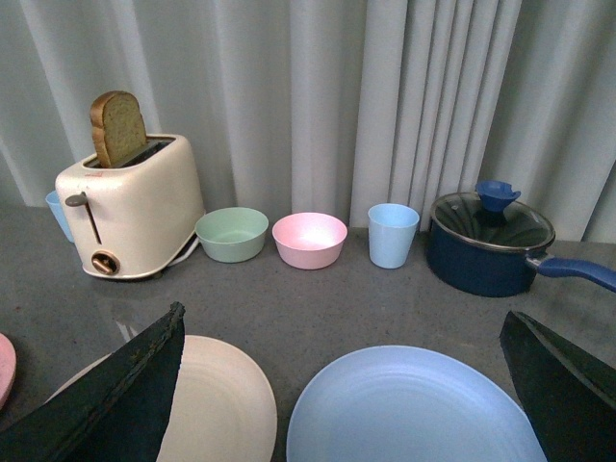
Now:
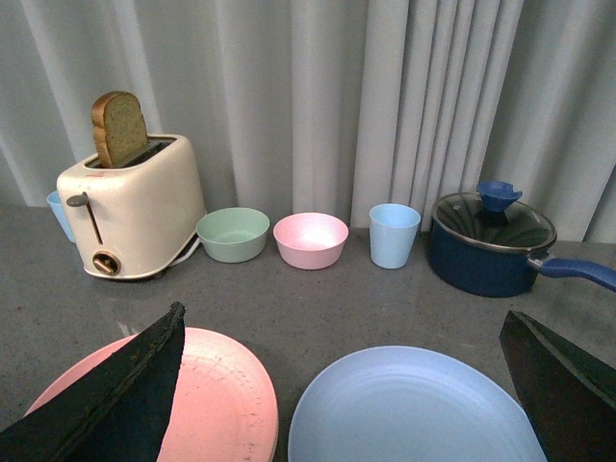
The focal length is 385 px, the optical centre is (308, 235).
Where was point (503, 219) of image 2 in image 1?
[502, 219]
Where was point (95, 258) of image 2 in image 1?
[94, 258]
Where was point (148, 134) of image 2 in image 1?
[147, 134]
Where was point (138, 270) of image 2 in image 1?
[136, 270]
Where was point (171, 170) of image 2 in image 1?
[170, 170]
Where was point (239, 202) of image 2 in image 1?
[238, 202]
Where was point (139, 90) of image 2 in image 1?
[137, 90]
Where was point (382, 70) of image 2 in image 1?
[381, 70]
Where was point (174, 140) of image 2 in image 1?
[173, 139]
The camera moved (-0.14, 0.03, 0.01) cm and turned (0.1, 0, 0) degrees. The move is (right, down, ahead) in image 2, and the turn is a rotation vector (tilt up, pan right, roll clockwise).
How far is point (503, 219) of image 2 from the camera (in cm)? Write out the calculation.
Match in image 1: (502, 219)
Lens distortion: small
Without the rotation = (502, 219) rotated by (-0.1, 0, 0) degrees = (502, 220)
Disparity in x = 502 - 503 = -1 px, too small to triangulate
Depth by eye: about 54.1 cm
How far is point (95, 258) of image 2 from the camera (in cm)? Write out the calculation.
Match in image 1: (94, 258)
Lens distortion: small
Without the rotation = (94, 258) rotated by (-0.1, 0, 0) degrees = (94, 259)
Disparity in x = 94 - 95 = -1 px, too small to triangulate
Depth by eye: about 50.9 cm
